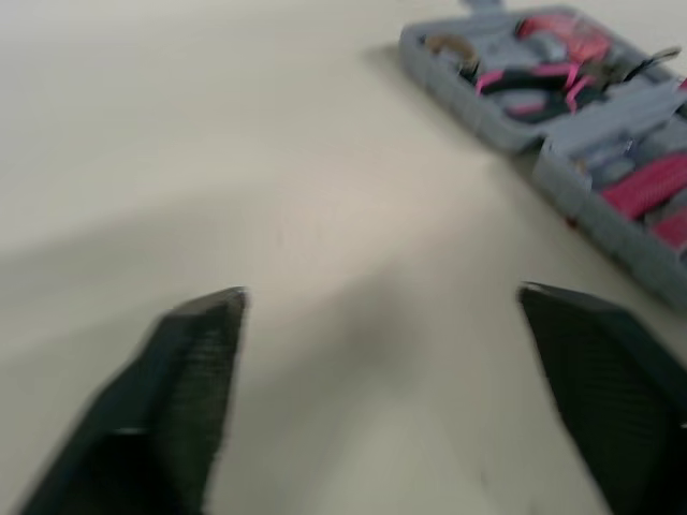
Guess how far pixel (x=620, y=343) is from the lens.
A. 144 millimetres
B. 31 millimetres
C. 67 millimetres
C.
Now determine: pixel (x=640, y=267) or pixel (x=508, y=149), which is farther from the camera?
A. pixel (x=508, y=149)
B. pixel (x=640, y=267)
A.
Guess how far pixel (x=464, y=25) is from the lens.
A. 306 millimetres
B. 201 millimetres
A.
